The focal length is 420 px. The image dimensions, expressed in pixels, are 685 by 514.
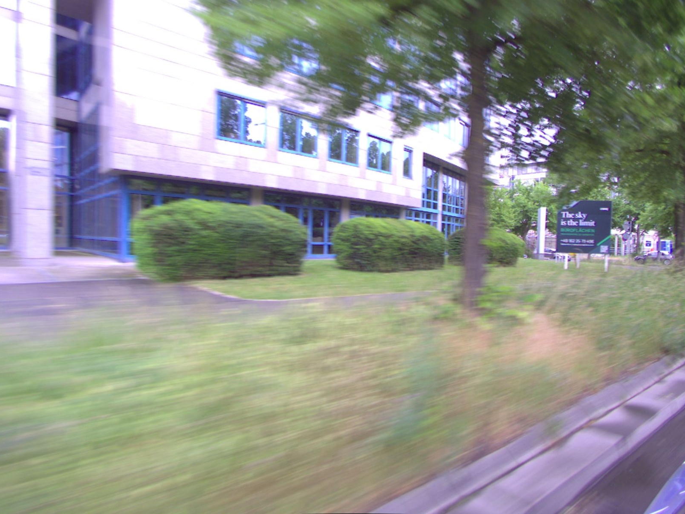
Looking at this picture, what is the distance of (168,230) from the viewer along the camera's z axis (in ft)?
35.1

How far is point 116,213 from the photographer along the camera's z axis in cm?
1661

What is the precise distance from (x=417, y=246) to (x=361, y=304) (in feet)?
39.8

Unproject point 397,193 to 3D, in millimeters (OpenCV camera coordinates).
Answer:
(3317, -3629, 25126)

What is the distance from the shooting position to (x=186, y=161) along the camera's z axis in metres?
16.4

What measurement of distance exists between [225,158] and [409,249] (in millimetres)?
8227

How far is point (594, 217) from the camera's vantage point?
23896 mm

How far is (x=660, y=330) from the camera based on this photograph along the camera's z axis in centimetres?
571

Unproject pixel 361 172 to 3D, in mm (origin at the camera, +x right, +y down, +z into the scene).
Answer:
(1058, -4317, 22627)

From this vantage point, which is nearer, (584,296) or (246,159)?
(584,296)

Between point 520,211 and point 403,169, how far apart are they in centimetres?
3343

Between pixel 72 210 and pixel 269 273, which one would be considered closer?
pixel 269 273

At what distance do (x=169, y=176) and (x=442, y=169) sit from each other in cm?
2133

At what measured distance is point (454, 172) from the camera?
113 ft

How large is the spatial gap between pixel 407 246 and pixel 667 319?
11.1 m

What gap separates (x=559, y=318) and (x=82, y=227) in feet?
84.9

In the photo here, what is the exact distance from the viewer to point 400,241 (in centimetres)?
1632

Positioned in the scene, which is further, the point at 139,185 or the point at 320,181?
the point at 320,181

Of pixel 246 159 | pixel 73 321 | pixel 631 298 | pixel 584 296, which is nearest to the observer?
pixel 73 321

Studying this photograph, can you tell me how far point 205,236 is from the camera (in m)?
11.1

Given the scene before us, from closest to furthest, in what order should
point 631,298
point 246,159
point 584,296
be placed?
point 631,298, point 584,296, point 246,159

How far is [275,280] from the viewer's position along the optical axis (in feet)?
38.4

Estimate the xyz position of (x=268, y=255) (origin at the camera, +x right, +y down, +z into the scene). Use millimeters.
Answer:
(-2136, -40, 12397)
